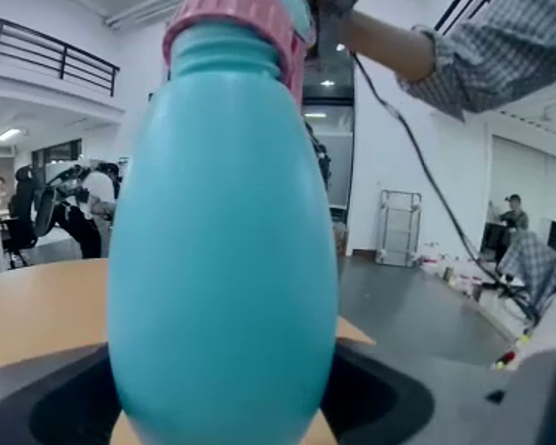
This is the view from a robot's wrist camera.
What's the z-distance of pixel (65,355) from the camera in centimetres? Answer in JSON. Answer: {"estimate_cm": 5}
distance camera the bottle near (224,287)
Measure in centimetres. Answer in JSON. Answer: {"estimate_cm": 6}
Which has the larger depth value, pixel (104,79) or pixel (303,399)? Answer in JSON. Answer: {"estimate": "pixel (104,79)"}
Identify the one closer to the camera: pixel (94,113) or pixel (57,52). Answer in JSON. Answer: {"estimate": "pixel (57,52)"}
Which has the larger depth value, pixel (197,365) or pixel (358,180)? Answer in JSON. Answer: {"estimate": "pixel (358,180)"}
